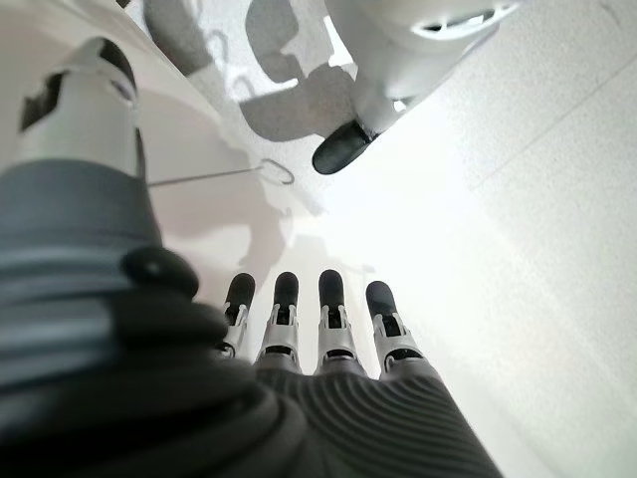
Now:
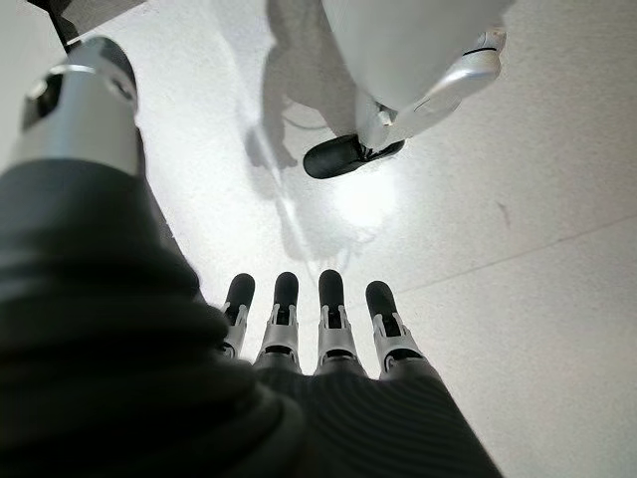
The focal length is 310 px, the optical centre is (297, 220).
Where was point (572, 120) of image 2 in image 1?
out of view
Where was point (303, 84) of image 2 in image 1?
out of view
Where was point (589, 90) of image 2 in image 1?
out of view
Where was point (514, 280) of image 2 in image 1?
out of view
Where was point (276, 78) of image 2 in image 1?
out of view
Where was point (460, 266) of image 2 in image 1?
[597, 93]
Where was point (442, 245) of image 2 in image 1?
[568, 78]
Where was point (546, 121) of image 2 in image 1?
out of view
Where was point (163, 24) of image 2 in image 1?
out of view
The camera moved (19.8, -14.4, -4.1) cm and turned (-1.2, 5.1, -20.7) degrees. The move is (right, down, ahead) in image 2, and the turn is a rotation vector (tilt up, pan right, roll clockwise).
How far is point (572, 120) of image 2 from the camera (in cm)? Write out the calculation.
In image 1: out of view, so can't triangulate
Depth ~ 63.3 cm
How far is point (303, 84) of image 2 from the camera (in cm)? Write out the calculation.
In image 1: out of view, so can't triangulate
Depth ~ 58.2 cm
